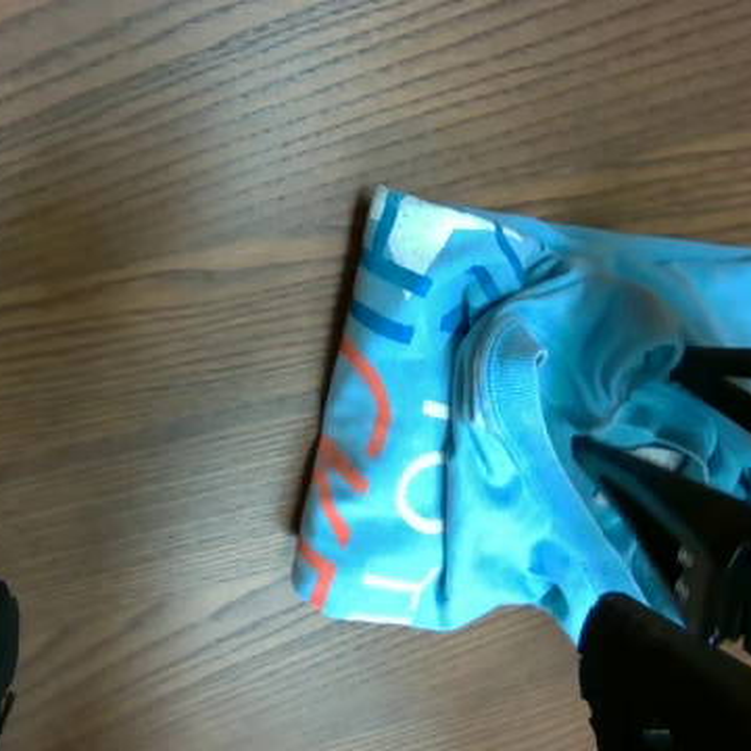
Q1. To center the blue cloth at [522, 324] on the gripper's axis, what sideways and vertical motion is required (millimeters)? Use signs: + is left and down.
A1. [-92, 33]

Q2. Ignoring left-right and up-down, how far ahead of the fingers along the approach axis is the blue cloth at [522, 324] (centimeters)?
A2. 19.5

